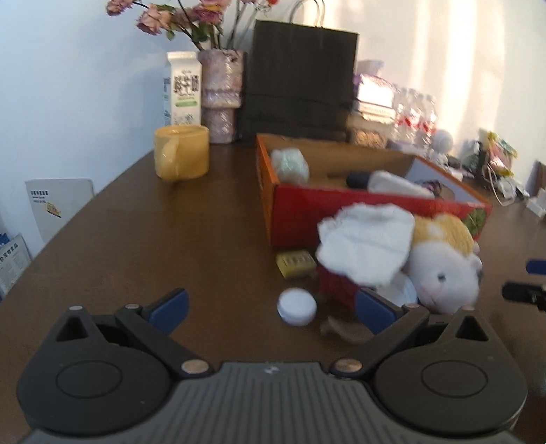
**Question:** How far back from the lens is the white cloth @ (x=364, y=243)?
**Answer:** 8 inches

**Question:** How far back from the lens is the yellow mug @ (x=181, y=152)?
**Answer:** 15 inches

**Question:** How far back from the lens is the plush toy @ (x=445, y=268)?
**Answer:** 7 inches

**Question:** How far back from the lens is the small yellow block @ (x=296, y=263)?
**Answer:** 9 inches

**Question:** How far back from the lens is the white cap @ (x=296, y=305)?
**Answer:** 8 inches

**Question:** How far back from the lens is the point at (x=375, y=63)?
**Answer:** 21 inches

